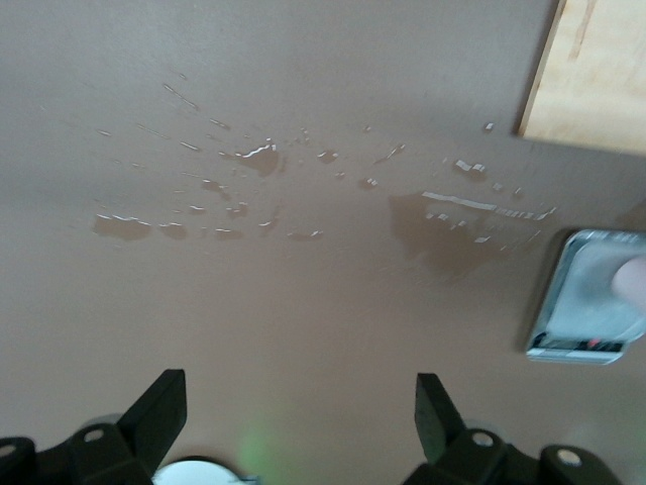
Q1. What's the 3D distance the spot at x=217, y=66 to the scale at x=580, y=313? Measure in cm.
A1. 54.8 centimetres

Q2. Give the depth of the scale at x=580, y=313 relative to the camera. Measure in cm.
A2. 52.0 centimetres

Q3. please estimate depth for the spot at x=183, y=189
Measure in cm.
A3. 47.2 centimetres

